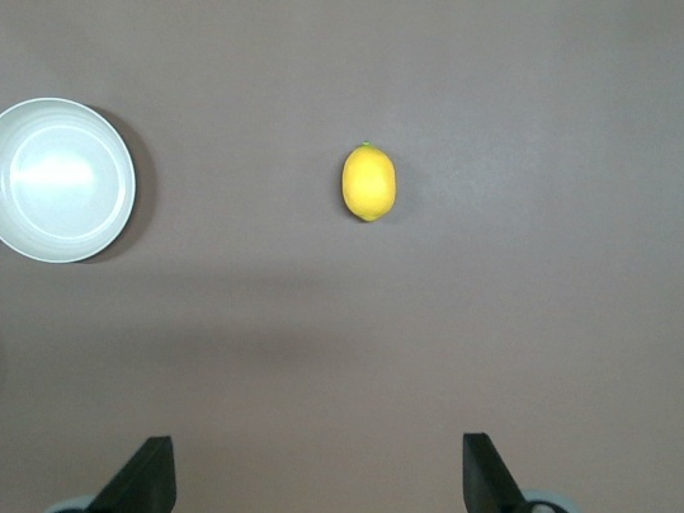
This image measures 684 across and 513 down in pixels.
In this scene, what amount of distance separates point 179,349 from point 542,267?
0.474m

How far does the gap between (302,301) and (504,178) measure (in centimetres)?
29.4

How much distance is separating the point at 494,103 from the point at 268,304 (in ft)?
1.223

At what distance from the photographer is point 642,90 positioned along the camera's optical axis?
1.912 ft

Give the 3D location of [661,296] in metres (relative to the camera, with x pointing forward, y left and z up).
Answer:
(0.607, -0.405, -0.051)

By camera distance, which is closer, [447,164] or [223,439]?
[447,164]

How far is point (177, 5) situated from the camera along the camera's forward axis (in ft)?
1.941

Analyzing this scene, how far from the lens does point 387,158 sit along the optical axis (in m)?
0.569

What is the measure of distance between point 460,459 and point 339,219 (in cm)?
35.0

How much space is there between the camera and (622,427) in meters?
0.626

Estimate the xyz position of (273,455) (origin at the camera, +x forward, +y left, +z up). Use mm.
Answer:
(646, 90, -263)

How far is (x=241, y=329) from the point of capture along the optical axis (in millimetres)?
631

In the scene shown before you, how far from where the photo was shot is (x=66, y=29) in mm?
600

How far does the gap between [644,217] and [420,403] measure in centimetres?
36.4

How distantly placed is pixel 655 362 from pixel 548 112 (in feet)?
1.140

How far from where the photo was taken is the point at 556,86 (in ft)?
1.924

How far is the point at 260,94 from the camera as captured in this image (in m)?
0.600

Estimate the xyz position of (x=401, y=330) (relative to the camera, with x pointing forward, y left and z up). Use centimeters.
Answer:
(62.4, -7.6, -9.5)

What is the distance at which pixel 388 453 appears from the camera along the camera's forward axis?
2.097 ft

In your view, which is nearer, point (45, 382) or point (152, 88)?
point (152, 88)

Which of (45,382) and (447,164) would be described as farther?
(45,382)
